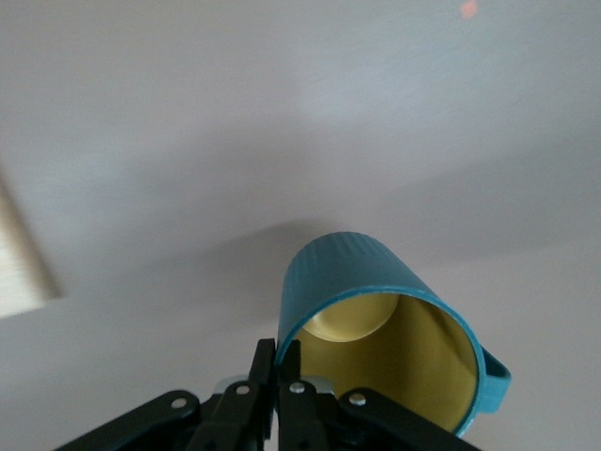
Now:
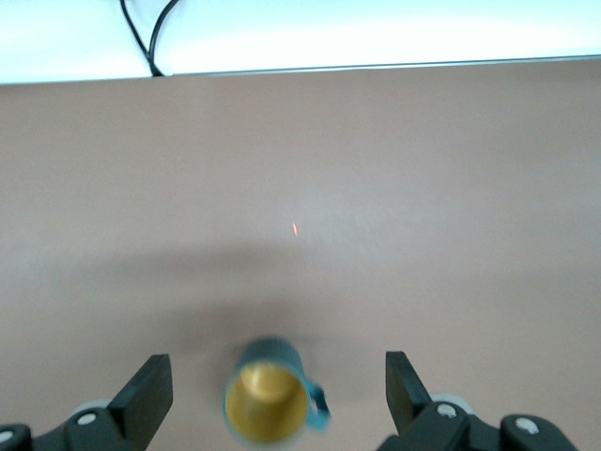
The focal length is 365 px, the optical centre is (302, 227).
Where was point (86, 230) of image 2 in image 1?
[154, 93]
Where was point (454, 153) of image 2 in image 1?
out of view
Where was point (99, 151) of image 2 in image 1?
out of view
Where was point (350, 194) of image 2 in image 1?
out of view
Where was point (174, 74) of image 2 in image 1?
out of view
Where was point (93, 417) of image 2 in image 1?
on the gripper
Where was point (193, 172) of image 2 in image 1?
out of view
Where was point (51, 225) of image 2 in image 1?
[103, 98]
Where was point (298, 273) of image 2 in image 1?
[480, 85]
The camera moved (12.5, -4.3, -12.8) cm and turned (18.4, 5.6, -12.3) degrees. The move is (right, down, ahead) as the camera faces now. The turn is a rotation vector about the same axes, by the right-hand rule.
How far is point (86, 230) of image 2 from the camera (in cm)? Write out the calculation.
Same point in image 1: (154, 93)
Lens distortion: small
Without the rotation = (154, 93) rotated by (-18.4, -5.6, 12.3) degrees = (143, 182)
Disparity in x = 143 - 86 = 57 px
Pixels from centre = 143 - 302 = -159 px
Depth = (focal length × move right - pixels from centre × move ahead) / disparity = (365 × 12.5 - (-159) × (-12.8)) / 57 = (4562.5 - 2035.2) / 57 = 2527.3 / 57 = 44.3 cm
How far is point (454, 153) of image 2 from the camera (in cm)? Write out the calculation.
Same point in image 1: out of view, so can't triangulate
Depth ≈ 44.9 cm
